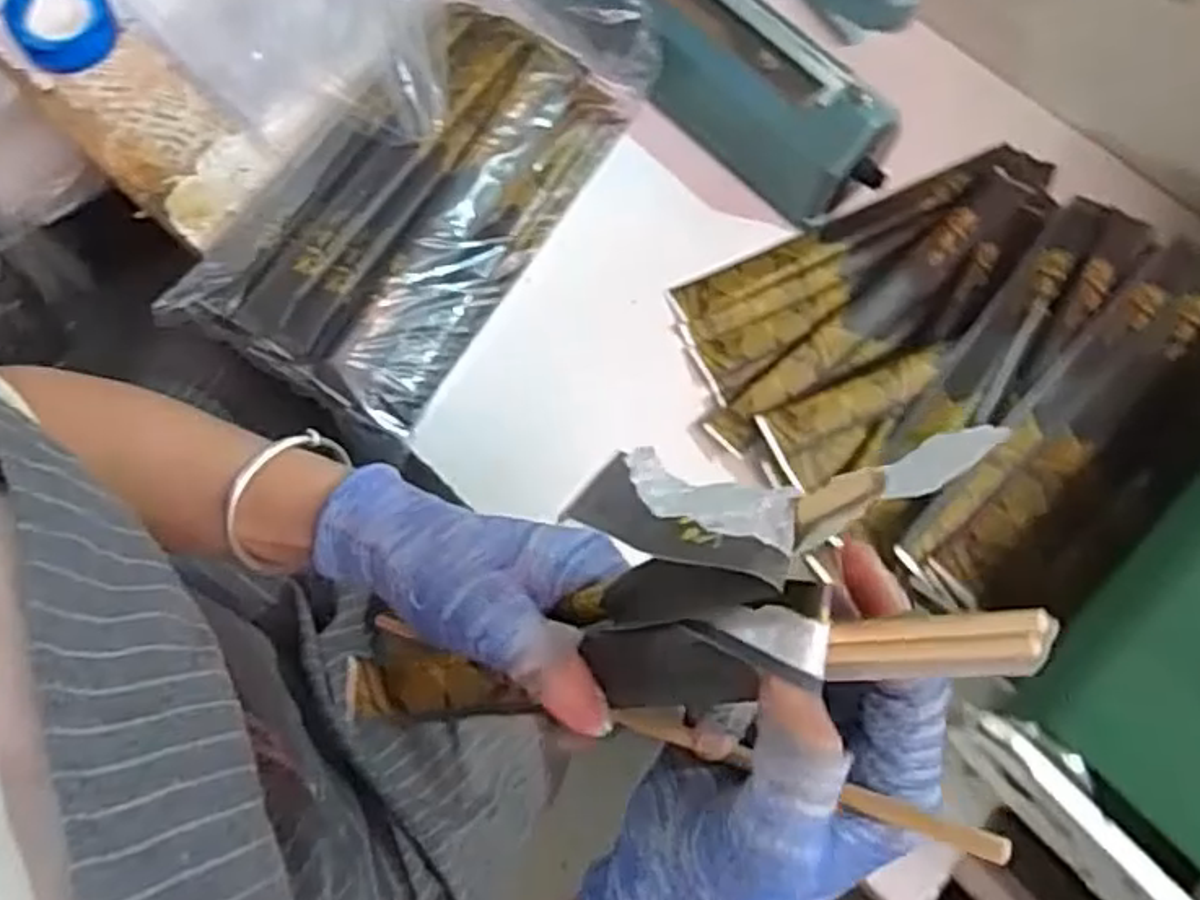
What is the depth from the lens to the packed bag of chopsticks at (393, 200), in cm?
58.0
